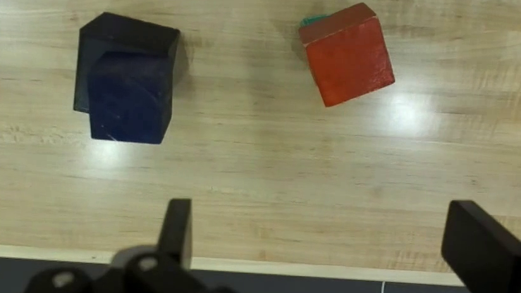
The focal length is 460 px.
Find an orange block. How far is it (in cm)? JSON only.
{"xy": [351, 61], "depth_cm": 31.1}
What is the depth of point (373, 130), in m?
0.44
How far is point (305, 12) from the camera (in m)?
0.39
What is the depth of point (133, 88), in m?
0.30
